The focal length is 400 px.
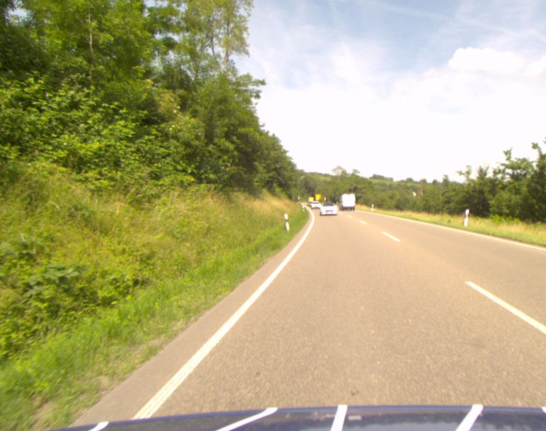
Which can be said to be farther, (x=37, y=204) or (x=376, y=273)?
(x=376, y=273)

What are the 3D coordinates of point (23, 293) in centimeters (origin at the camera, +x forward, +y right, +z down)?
(598, -317, 102)

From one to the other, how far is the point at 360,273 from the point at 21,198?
6381 mm

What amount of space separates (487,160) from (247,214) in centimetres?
3697

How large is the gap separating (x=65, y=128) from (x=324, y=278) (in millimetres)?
8508

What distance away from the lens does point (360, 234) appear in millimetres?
18969

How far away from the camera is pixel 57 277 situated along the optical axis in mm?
6283

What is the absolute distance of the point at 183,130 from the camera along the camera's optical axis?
18.8 metres

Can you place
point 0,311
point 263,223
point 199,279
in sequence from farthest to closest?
point 263,223 > point 199,279 > point 0,311

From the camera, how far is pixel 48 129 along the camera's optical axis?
11.4m

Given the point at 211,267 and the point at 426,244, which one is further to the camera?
the point at 426,244

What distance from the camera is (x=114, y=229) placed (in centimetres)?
941

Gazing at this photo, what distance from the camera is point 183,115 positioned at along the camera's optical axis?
882 inches

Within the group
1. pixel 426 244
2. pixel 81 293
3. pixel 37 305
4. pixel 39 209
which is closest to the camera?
pixel 37 305

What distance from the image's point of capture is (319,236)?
1884 centimetres

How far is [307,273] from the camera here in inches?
367

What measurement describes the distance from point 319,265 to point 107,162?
7339 mm

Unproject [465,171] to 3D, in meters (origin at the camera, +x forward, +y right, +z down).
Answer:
(53.63, 28.24, -6.38)

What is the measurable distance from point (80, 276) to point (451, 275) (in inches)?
269

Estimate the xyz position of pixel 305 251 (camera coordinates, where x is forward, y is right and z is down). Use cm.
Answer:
(1350, 122, 122)

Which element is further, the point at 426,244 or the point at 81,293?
the point at 426,244

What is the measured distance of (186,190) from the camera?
723 inches

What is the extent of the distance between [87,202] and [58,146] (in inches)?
87.8
